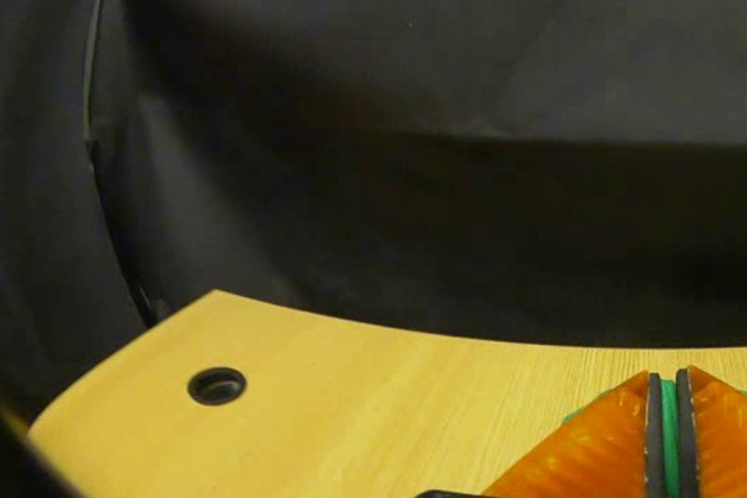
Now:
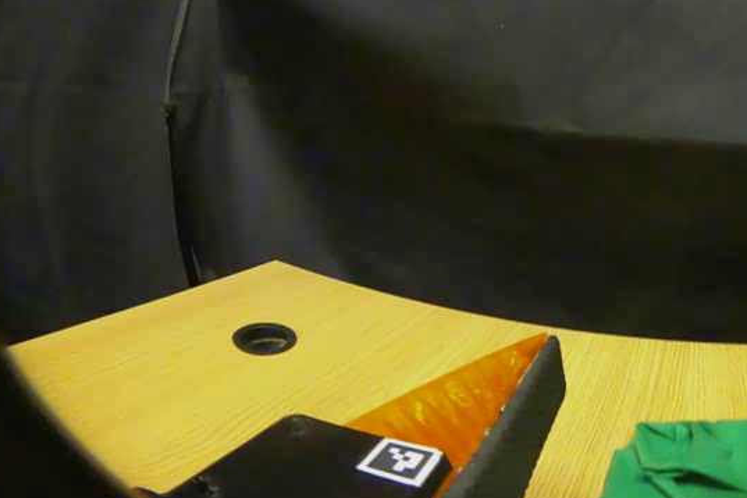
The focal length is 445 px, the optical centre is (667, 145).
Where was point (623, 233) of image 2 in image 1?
[562, 242]
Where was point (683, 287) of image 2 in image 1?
[630, 293]
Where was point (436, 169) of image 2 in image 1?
[361, 185]
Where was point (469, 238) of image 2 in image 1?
[405, 255]
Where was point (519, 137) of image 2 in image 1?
[441, 147]
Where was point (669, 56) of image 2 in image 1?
[595, 50]
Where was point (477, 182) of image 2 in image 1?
[405, 198]
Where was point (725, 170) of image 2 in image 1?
[664, 173]
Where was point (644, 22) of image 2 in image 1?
[566, 13]
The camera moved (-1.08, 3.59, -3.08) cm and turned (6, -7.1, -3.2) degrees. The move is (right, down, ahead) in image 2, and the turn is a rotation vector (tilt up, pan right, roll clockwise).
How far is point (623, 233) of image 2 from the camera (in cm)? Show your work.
Same point in image 1: (562, 242)
Lens distortion: too large to triangulate
Estimated depth ≈ 36.7 cm
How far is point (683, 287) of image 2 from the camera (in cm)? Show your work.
Same point in image 1: (630, 293)
Lens distortion: too large to triangulate
Estimated depth ≈ 36.8 cm
